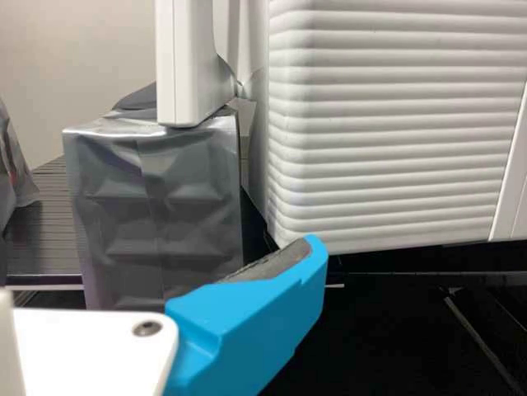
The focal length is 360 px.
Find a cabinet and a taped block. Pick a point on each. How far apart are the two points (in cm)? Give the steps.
Cabinet: at (387, 124), depth ≈ 18.0 cm
Taped block: at (157, 207), depth ≈ 20.3 cm
Gap in the image plane ≈ 12.8 cm
Depth gap = 20.3 − 18.0 = 2.3 cm
Distance = √(gap in the image plane² + depth gap²) = √(12.8² + 2.3²) = 13.0 cm
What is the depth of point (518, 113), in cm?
18.8
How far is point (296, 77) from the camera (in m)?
0.17
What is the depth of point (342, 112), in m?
0.17
